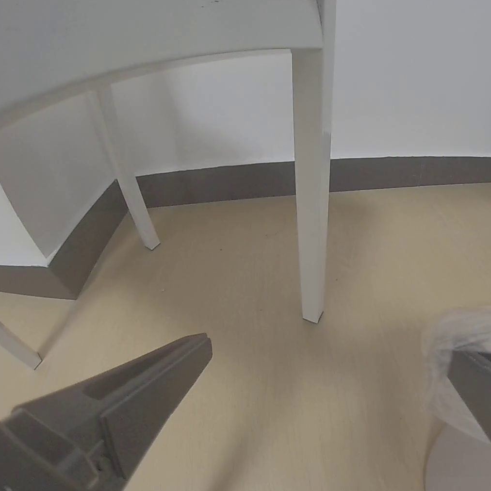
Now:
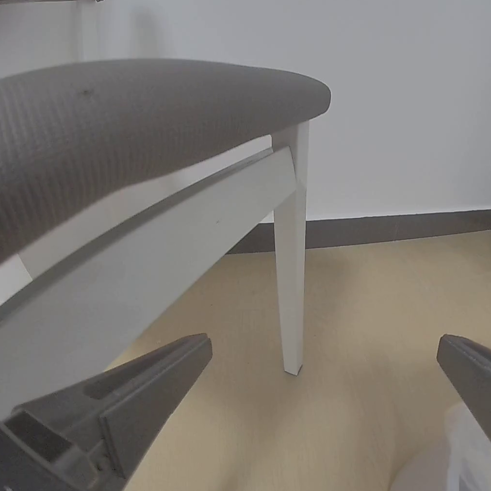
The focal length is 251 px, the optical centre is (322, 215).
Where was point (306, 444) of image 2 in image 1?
[329, 403]
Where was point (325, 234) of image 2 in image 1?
[348, 173]
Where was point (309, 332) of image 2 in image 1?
[330, 276]
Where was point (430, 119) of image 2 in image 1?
[459, 49]
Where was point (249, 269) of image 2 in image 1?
[263, 213]
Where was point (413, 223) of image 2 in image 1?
[440, 167]
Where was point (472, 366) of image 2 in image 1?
on the gripper
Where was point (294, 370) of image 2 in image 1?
[314, 318]
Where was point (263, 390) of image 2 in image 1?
[278, 341]
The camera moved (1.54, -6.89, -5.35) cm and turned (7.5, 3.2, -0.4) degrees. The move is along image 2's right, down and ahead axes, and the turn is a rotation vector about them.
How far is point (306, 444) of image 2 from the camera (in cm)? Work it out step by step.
Match in image 1: (329, 403)
Lens distortion: too large to triangulate
Depth ≈ 29.2 cm
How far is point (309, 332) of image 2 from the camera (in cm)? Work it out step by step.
Match in image 1: (330, 276)
Lens distortion: too large to triangulate
Depth ≈ 47.6 cm
